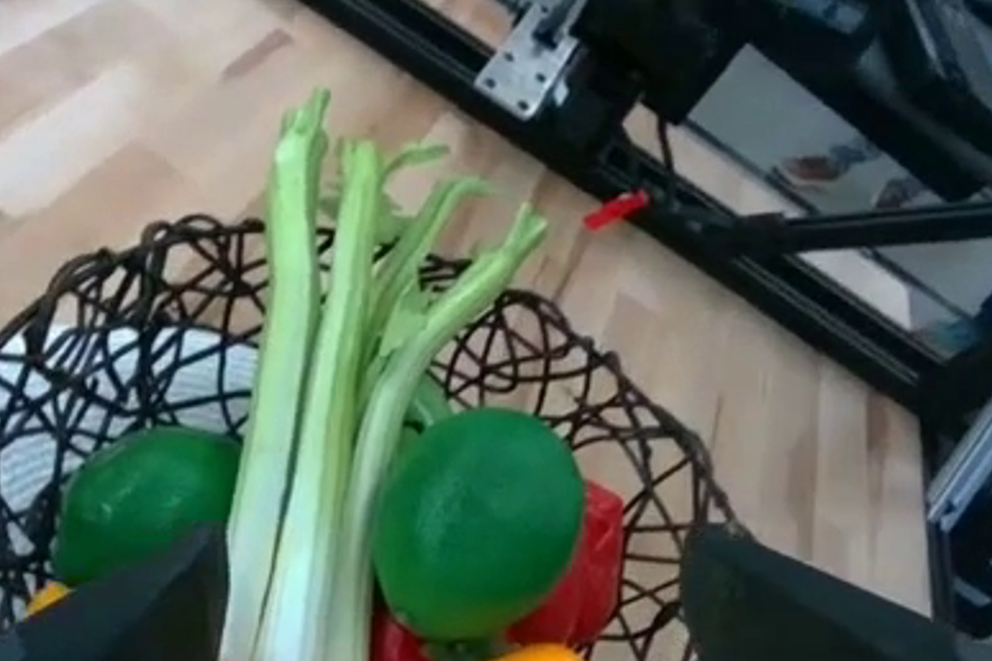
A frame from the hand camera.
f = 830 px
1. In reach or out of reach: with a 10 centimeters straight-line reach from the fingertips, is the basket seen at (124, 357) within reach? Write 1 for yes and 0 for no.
0
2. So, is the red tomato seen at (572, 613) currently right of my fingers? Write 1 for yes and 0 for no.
1
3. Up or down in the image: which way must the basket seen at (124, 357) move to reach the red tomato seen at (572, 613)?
Down
